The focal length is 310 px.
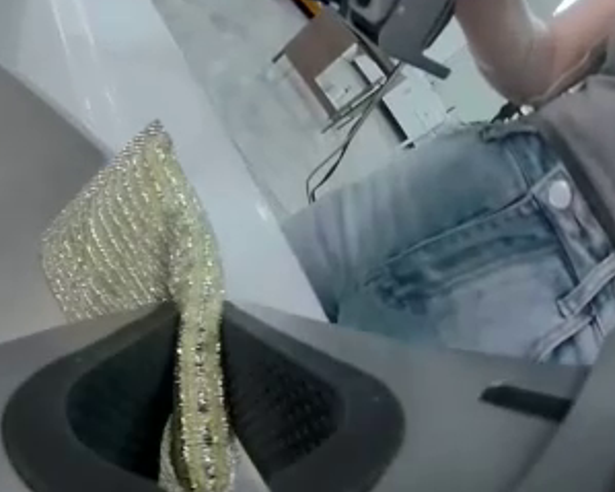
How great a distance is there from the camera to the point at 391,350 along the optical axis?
0.085 m

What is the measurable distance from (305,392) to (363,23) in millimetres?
156

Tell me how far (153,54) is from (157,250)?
130 mm

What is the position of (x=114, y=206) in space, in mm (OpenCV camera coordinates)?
(-74, -12, 104)

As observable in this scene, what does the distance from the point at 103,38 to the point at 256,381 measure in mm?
190

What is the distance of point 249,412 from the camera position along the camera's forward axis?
0.101 meters

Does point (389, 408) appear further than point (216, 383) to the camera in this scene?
No

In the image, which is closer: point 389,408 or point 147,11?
point 389,408

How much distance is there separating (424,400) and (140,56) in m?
0.200

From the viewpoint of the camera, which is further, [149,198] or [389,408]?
[149,198]

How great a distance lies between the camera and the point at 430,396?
0.070 metres

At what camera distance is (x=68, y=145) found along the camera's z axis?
0.308 feet

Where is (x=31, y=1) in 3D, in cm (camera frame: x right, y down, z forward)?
(-16.8, -15.3, 10.2)

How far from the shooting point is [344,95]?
8.328 ft

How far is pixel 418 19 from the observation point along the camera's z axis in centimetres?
12.9

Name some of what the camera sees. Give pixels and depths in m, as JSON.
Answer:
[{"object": "glittery gold scrubber", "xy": [132, 237], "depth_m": 0.106}]

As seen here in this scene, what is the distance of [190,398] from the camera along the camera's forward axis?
0.102 metres

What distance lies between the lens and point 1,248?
10.9cm
